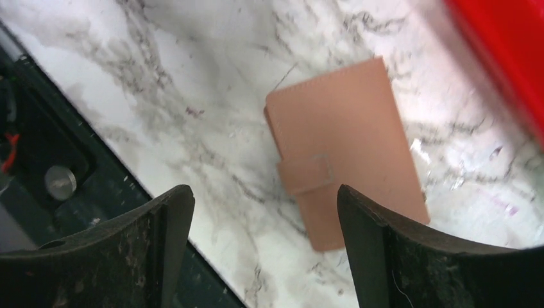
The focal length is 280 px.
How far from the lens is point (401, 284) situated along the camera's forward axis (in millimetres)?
74

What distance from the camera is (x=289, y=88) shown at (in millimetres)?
159

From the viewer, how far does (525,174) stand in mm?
166

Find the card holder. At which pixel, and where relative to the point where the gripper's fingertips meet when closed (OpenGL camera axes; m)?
(346,154), offset (0.048, 0.020, -0.012)

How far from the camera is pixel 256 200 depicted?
0.676 ft

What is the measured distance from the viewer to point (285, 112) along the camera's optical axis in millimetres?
161

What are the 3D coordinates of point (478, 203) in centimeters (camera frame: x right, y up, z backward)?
(12.9, -3.0, -17.4)

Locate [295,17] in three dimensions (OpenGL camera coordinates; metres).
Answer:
(0.014, 0.089, -0.178)

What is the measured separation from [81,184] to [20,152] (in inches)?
2.39

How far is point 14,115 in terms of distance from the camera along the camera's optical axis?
22.7cm

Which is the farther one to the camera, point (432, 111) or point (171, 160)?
point (171, 160)

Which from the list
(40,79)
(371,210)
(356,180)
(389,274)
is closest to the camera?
(389,274)

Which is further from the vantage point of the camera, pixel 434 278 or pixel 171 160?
pixel 171 160

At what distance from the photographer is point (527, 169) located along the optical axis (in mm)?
165

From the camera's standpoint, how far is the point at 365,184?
0.17 m

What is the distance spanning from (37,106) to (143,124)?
9.5 centimetres

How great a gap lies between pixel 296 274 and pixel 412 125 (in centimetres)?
13.4

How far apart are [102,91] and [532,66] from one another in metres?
0.27
